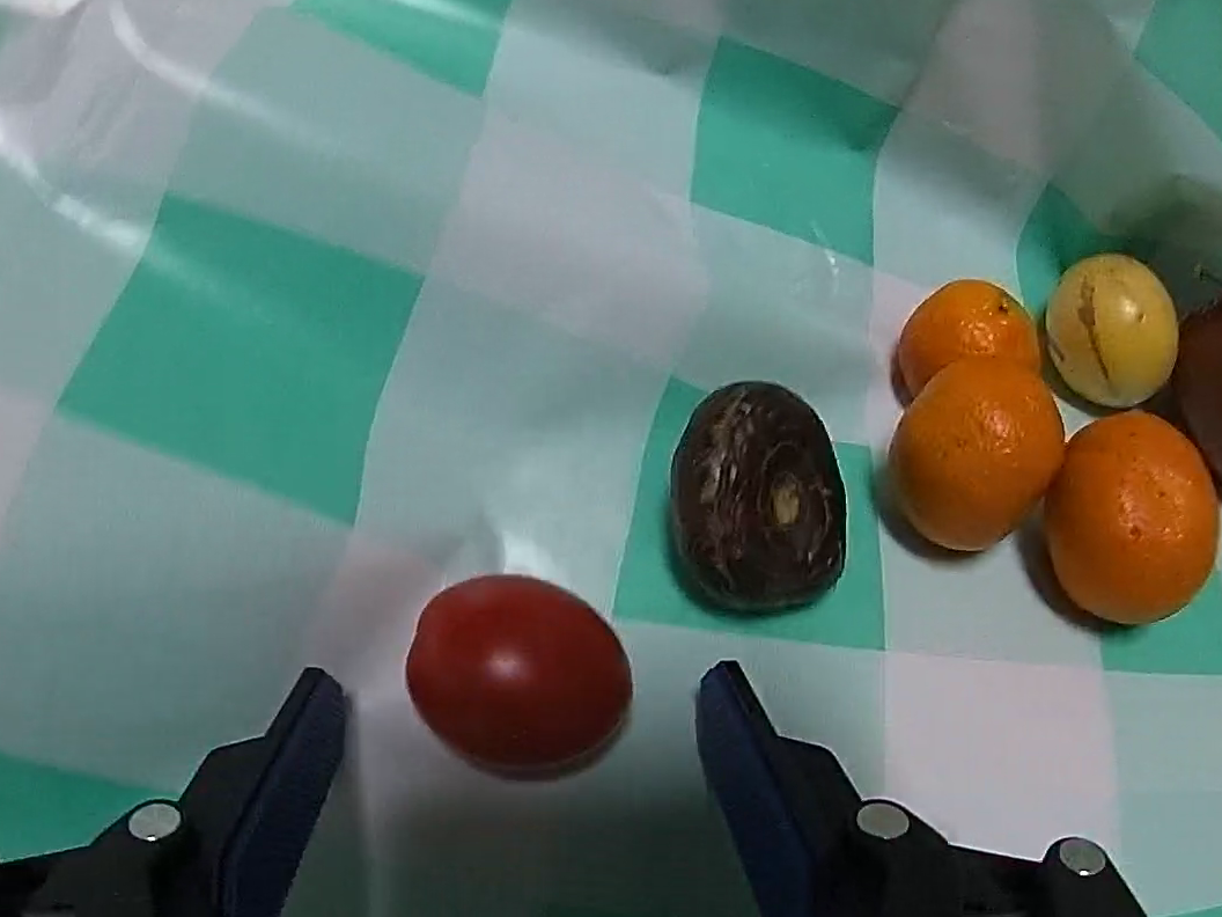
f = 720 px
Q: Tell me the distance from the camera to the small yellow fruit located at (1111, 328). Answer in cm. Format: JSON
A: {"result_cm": 13.9}
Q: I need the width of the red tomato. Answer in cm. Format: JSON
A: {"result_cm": 3.7}
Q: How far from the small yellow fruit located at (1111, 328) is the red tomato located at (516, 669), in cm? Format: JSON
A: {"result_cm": 17.6}
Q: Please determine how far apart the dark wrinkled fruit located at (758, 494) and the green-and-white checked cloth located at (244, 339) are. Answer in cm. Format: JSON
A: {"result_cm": 9.3}
